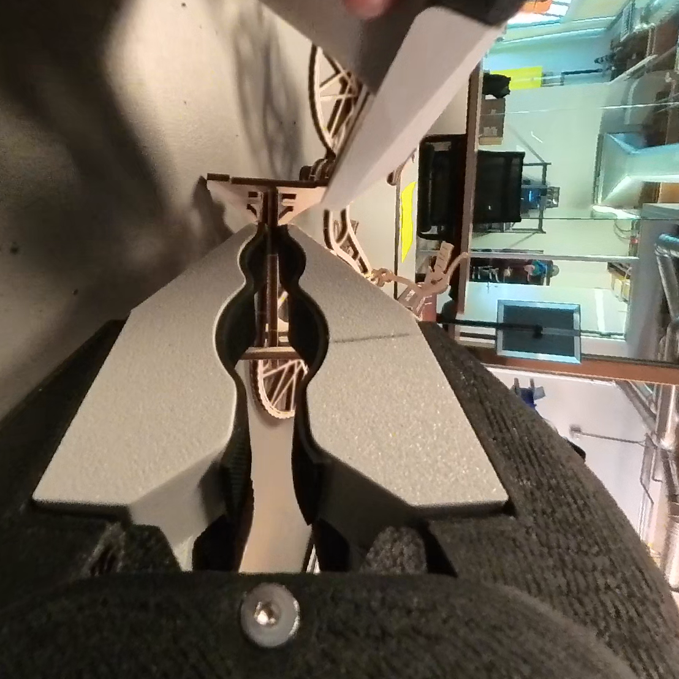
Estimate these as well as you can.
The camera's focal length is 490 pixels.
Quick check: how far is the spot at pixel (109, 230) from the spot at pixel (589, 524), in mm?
101mm
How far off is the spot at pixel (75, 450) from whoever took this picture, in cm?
7.0cm
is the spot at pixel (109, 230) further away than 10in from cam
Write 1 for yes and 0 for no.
0
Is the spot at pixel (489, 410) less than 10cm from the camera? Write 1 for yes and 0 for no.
1
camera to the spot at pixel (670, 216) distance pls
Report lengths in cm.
497.5cm
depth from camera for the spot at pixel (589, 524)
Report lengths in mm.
70mm
